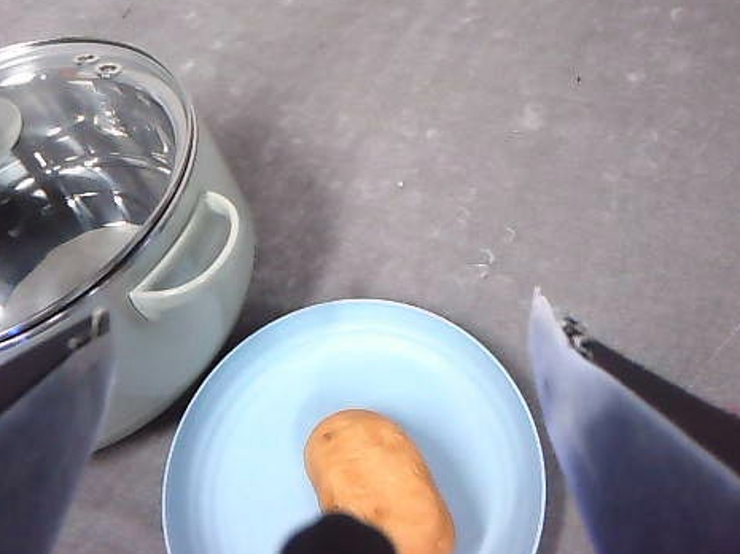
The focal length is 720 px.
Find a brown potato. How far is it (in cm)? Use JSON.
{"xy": [368, 472], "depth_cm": 33.5}
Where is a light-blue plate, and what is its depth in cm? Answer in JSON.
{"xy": [393, 360], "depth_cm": 42.5}
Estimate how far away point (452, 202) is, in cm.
50.0
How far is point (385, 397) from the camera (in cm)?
41.4
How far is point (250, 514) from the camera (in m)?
0.385
